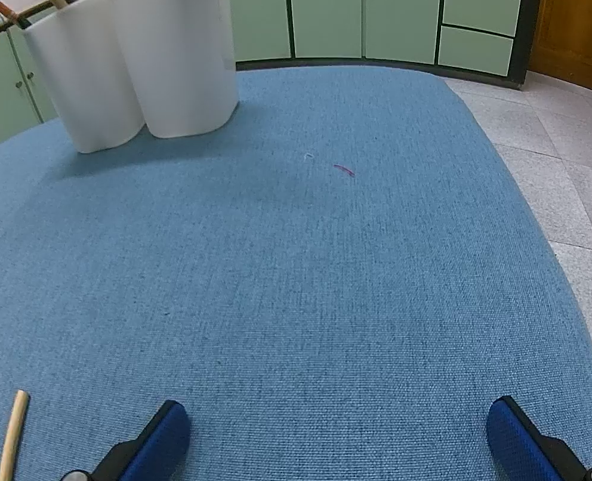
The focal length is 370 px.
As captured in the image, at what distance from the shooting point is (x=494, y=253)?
0.143m

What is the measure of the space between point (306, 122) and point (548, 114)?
171.2 centimetres

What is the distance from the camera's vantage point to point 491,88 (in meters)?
1.562

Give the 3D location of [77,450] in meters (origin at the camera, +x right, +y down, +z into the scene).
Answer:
(-0.083, 0.071, 0.100)

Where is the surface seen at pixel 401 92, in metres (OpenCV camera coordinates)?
(0.081, -0.121, 0.269)

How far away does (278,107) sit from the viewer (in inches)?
10.25

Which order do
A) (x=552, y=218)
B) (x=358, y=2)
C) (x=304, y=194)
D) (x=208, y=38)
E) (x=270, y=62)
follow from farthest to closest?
(x=270, y=62) → (x=358, y=2) → (x=552, y=218) → (x=208, y=38) → (x=304, y=194)

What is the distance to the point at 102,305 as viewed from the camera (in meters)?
0.146

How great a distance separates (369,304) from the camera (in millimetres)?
131

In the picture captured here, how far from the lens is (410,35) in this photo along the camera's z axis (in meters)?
1.562

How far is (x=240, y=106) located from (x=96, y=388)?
221 mm

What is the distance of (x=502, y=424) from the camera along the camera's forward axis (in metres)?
0.082

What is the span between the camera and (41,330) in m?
0.141

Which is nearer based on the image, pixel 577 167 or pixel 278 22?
pixel 577 167

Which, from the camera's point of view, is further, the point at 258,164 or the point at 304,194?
the point at 258,164

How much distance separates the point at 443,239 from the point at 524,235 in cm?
4.3

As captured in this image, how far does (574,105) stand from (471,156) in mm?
2023

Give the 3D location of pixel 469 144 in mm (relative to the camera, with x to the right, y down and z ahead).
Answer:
(107, -64, 208)

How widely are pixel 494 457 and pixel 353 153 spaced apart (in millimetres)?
168

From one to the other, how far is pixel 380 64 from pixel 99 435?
196.8cm

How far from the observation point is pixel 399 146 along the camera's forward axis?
208 millimetres

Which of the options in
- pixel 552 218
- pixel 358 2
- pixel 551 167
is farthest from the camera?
pixel 358 2

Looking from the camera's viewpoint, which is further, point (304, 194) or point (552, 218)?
point (552, 218)
